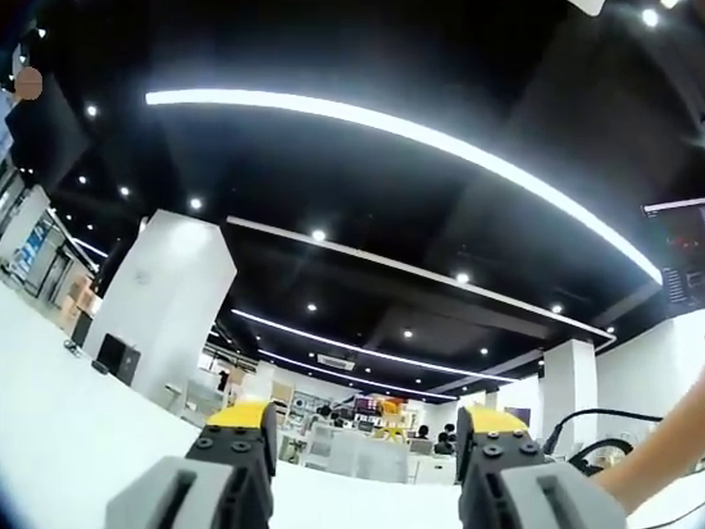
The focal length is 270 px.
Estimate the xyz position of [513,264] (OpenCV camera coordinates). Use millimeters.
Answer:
(2008, -18, 2968)

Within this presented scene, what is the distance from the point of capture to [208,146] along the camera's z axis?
256.7 cm

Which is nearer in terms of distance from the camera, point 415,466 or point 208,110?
point 415,466

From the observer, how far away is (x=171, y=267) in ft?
8.074

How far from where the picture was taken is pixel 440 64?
4.955 feet

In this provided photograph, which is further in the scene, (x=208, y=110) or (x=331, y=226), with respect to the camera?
(x=331, y=226)

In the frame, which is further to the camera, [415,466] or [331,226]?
[331,226]

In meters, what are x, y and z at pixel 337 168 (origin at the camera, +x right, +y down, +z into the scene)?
(-0.151, -0.963, 2.597)

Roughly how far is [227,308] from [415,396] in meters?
4.468

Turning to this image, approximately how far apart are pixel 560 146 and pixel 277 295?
466.9 cm

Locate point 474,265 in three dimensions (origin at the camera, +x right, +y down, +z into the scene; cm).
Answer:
(154.8, 0.6, 319.2)

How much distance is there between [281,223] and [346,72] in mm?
2136

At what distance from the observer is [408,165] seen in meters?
2.380

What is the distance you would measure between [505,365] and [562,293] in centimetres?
249.2

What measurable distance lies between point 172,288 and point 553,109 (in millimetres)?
3826

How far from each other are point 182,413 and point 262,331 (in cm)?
366.6

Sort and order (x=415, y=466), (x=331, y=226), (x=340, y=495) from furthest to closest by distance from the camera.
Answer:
(x=331, y=226) > (x=415, y=466) > (x=340, y=495)

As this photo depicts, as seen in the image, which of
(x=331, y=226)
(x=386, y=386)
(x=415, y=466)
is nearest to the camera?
(x=415, y=466)

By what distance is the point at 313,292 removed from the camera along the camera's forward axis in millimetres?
4402

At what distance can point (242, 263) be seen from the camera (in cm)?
415.8

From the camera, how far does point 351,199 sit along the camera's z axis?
2892 mm

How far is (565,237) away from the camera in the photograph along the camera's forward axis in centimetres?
236.7

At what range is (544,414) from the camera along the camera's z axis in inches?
121.20
